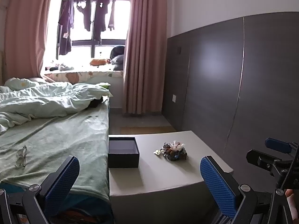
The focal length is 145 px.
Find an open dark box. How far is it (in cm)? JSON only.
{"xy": [123, 154], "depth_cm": 43.9}
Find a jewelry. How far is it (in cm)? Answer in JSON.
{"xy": [172, 151], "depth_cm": 51.3}
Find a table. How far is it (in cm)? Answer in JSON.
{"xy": [161, 176], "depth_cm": 42.1}
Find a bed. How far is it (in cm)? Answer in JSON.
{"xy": [48, 139], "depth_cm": 56.3}
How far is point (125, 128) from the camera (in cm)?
174.8
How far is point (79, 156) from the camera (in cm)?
49.1
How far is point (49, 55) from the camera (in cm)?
225.5
